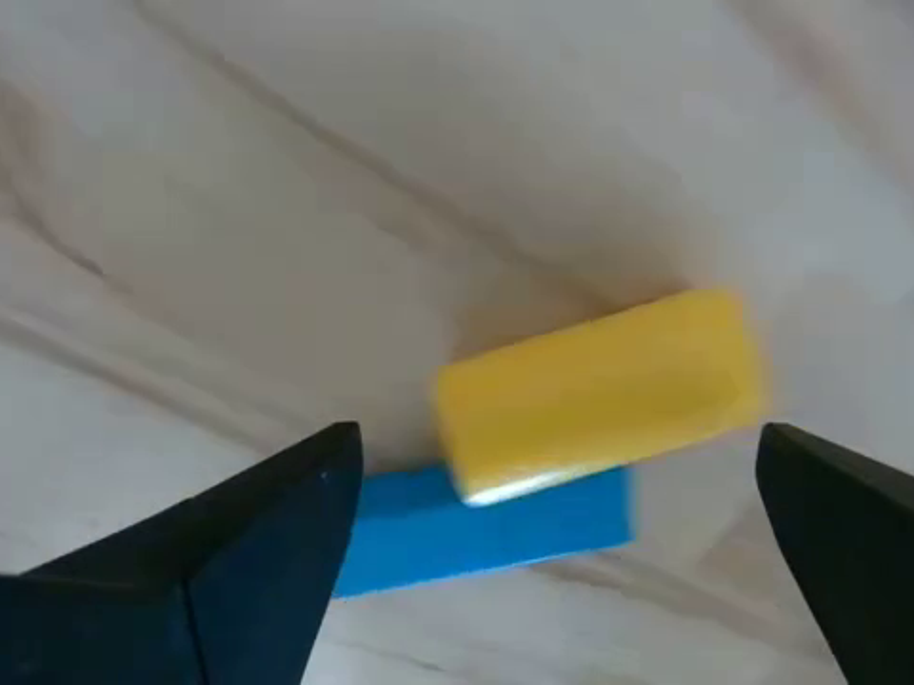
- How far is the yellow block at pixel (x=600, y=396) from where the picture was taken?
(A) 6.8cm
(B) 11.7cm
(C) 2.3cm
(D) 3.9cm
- B
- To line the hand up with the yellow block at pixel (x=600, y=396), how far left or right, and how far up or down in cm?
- 0.7cm right and 0.6cm up
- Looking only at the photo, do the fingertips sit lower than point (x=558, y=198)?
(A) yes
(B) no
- A
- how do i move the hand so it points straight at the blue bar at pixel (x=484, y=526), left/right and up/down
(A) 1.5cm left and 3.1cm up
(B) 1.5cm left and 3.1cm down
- B
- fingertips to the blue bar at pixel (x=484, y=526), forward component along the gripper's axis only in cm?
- 1.9cm
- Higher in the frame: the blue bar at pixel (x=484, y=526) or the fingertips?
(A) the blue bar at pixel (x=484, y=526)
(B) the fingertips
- B
